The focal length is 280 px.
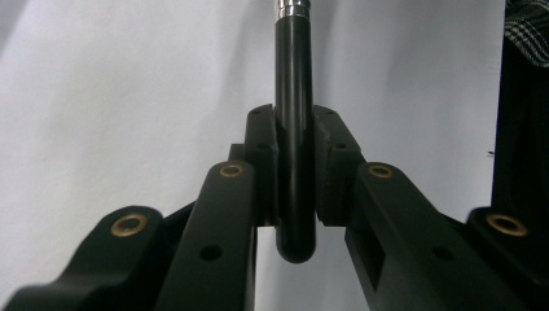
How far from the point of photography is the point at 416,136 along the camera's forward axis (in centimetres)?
14.6

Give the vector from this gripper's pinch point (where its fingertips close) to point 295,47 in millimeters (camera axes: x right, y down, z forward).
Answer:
(4, -39, 6)

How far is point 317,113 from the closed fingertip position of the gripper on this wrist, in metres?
0.021

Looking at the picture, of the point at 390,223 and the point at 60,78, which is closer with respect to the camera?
the point at 390,223

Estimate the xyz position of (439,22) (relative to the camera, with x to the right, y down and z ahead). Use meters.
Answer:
(0.095, -0.077, 0.161)

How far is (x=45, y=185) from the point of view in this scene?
0.141 m

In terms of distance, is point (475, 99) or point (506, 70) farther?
point (506, 70)

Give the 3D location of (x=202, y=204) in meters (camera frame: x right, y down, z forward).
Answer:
(-0.017, 0.012, 0.068)

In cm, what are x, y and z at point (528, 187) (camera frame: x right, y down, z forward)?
(15.5, 1.9, 17.0)

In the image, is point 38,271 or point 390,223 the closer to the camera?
point 390,223

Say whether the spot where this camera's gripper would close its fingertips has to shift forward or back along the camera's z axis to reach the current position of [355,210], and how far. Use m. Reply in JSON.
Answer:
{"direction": "back", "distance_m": 0.024}

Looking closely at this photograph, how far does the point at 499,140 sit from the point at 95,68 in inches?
9.87

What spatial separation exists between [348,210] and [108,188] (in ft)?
0.392

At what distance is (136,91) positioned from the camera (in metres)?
0.152

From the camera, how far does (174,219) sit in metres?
0.076

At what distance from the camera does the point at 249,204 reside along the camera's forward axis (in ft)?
0.223

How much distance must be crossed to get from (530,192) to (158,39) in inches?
9.39

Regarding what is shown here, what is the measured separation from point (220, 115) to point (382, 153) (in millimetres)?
86

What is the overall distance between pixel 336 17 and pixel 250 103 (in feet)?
0.236

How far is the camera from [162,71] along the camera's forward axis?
0.508 ft

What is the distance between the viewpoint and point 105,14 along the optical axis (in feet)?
0.535

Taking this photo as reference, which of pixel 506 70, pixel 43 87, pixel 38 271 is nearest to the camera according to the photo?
pixel 38 271

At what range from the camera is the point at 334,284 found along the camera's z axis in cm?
13.0

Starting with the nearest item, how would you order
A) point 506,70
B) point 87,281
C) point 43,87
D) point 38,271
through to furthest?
1. point 87,281
2. point 38,271
3. point 43,87
4. point 506,70

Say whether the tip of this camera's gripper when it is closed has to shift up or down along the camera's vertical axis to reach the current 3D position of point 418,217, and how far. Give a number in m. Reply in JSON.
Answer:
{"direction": "down", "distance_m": 0.019}

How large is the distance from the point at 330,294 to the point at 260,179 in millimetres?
76

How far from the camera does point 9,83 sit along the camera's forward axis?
15.4cm
